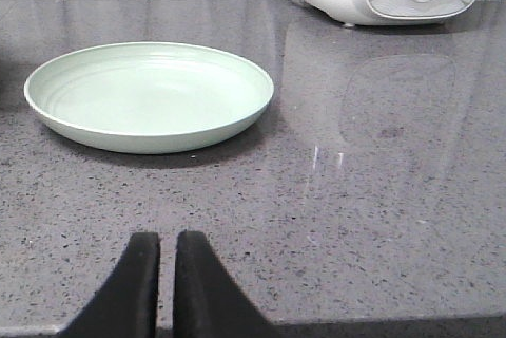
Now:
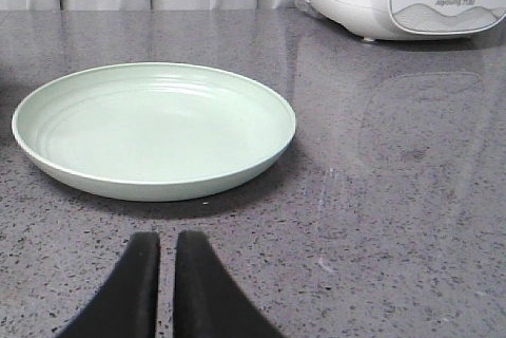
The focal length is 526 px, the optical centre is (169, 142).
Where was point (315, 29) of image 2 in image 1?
[301, 16]
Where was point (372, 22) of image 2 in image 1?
[351, 8]
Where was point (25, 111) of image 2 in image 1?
[36, 81]
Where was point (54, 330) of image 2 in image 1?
[66, 246]
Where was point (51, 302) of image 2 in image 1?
[62, 227]
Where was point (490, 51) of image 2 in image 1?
[460, 35]
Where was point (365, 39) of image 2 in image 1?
[345, 25]
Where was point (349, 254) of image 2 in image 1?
[314, 193]
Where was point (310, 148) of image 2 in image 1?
[288, 115]
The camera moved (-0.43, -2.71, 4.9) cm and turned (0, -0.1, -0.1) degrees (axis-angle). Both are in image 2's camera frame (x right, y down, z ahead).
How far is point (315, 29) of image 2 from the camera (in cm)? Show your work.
Same point in image 1: (301, 16)
Lens distortion: small
Corrected for the turn = (301, 16) rotated by (0, 0.1, 0.1) degrees = (302, 16)
Disparity in x = 302 - 315 = -13 px
Pixels from centre = 302 - 169 = 133 px
Depth = (focal length · move right - pixels from centre · move ahead) / disparity = (526 · (-0.43) - 133 · 4.9) / (-13) = (-226.18 - 651.7) / (-13) = -877.88 / (-13) = 67.5 cm
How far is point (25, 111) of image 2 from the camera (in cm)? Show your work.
Same point in image 1: (36, 81)
Lens distortion: small
Corrected for the turn = (36, 81) rotated by (0, 0.1, 0.1) degrees = (37, 81)
Disparity in y = 81 - 111 = -30 px
Pixels from centre = 81 - 142 = -61 px
Depth = (focal length · move down - pixels from centre · move ahead) / disparity = (526 · (-2.71) - (-61) · 4.9) / (-30) = (-1425.46 - (-298.9)) / (-30) = -1126.56 / (-30) = 37.6 cm
